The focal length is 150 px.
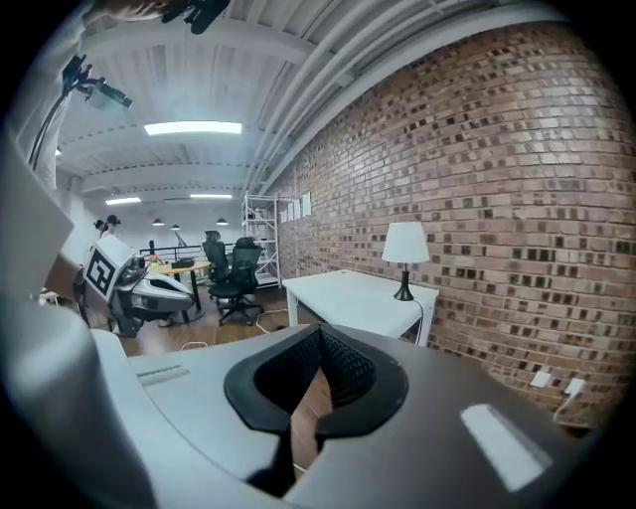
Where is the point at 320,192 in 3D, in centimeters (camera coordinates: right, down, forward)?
(1.9, -64.9, 164.1)

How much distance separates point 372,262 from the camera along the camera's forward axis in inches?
43.73

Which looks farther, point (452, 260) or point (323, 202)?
point (323, 202)

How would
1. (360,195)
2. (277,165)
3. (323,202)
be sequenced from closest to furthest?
(360,195) < (323,202) < (277,165)

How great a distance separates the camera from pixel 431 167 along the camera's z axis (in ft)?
2.225

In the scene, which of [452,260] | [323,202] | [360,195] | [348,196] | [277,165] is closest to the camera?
[452,260]

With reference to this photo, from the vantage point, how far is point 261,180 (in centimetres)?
384.6

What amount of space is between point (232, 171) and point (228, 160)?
0.577 meters

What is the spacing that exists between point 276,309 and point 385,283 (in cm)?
174.5

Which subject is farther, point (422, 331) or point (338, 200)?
point (338, 200)

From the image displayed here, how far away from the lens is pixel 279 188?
2.829m

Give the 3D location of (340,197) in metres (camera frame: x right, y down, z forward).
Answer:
(0.203, -0.495, 1.370)

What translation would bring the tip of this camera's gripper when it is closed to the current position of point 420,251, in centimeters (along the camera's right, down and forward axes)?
(42.9, -4.8, 44.8)

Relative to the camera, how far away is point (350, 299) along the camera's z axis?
69.4 centimetres

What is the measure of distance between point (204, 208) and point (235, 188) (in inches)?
52.88

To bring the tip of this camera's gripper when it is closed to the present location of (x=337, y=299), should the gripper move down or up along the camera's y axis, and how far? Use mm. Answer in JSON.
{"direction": "down", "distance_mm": 189}

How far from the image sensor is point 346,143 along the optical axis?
1.230 metres

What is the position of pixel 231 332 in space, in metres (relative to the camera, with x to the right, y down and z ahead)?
(-1.015, 0.959, 1.474)

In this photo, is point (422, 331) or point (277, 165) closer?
point (422, 331)

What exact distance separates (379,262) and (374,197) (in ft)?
1.602

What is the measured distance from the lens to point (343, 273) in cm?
120.6

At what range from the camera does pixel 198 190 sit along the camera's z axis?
4253 mm

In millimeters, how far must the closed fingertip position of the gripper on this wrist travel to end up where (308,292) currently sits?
733

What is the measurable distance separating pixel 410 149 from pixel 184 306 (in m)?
1.223

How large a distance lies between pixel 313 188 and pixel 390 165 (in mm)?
1030

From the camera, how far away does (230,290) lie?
1.619m

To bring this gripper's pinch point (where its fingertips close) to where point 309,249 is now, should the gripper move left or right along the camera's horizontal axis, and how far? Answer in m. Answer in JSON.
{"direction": "left", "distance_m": 0.111}
